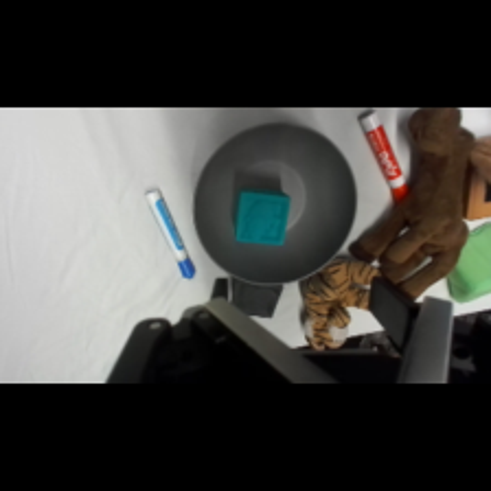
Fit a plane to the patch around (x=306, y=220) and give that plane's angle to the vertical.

57°

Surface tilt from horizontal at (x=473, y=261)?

31°

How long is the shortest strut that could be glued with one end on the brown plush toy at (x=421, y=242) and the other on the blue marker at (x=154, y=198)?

0.214 m

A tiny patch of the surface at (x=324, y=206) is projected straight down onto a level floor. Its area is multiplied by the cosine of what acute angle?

48°

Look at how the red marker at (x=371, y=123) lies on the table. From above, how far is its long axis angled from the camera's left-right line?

56°

